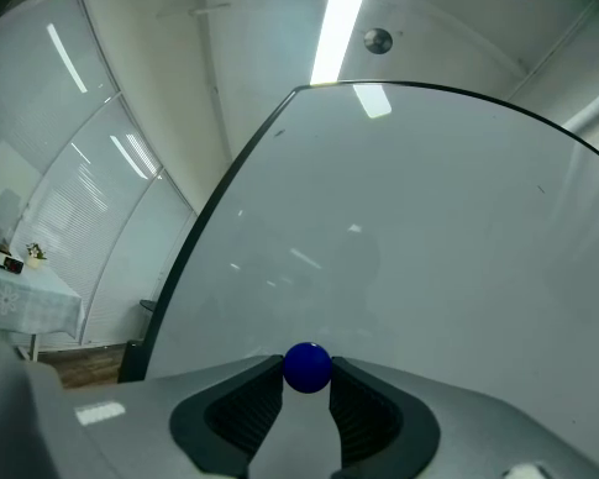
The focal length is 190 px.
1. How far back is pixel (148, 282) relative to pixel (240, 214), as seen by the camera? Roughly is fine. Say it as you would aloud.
two hundred four centimetres
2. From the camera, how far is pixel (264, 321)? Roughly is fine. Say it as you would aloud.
fourteen centimetres
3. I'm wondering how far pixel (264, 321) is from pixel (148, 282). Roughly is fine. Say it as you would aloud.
three hundred seven centimetres
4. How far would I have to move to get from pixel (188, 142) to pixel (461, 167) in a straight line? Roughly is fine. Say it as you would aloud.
three hundred three centimetres
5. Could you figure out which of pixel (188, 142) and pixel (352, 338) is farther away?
pixel (188, 142)
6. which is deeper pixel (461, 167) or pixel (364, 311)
pixel (461, 167)
